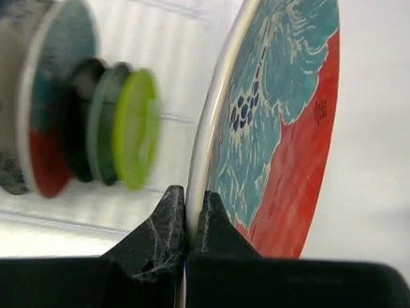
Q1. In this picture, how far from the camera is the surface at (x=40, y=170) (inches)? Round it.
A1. 14 in

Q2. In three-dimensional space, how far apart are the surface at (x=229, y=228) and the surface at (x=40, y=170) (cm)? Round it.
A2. 30 cm

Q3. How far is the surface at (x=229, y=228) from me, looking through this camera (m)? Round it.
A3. 0.10 m

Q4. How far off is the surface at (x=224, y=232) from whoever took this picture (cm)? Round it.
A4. 10 cm

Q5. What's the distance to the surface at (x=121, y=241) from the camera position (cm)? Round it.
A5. 9 cm

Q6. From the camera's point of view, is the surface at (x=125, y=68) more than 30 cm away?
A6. Yes

